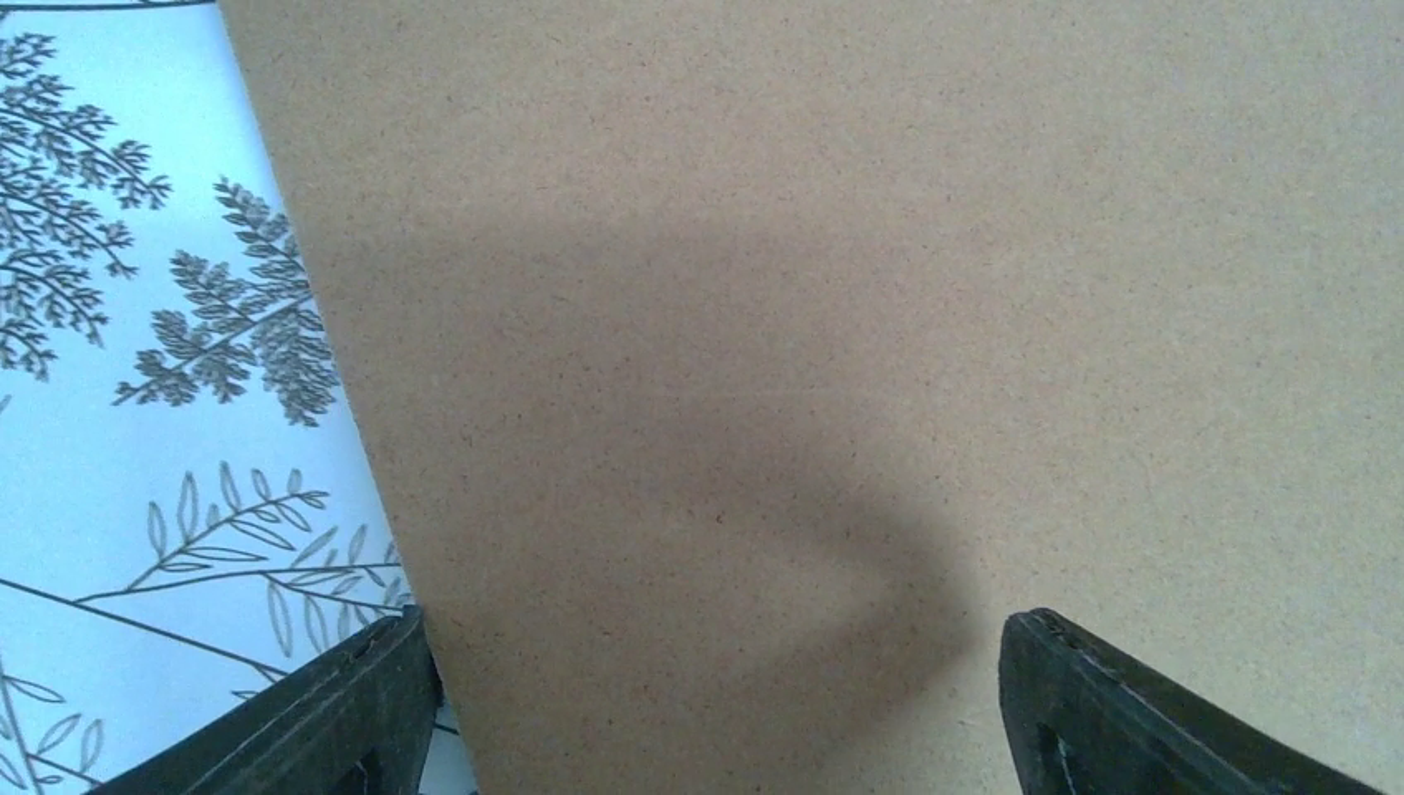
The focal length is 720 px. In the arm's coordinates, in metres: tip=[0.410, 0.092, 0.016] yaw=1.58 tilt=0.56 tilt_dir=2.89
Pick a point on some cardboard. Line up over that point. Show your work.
Cardboard: pixel (860, 307)
Where the gripper would land: (712, 644)
Gap right in the image ≈ 0.023 m
Gap up in the image ≈ 0.050 m
Image right, in the arm's axes = (cos(yaw), sin(yaw)) = (cos(1.58), sin(1.58)) = (-0.009, 1.000)
Image up, in the arm's axes = (-sin(yaw), cos(yaw)) = (-1.000, -0.009)
Move = gap right × image right + gap up × image up = 0.023 × (-0.009, 1.000) + 0.050 × (-1.000, -0.009) = (-0.050, 0.023) m
New position = tip + move = (0.410, 0.092) + (-0.050, 0.023) = (0.360, 0.115) m
Length of the move = √((-0.050)² + 0.023²) = 0.055 m
Lined up before the move (within 0.02 m)? 0.055 ≥ 0.02, so no
